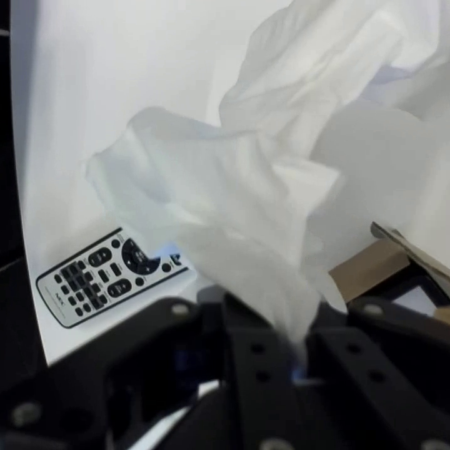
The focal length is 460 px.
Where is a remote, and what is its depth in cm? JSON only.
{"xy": [109, 272], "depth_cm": 34.6}
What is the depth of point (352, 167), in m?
0.29
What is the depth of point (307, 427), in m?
0.08
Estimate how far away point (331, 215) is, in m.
0.30
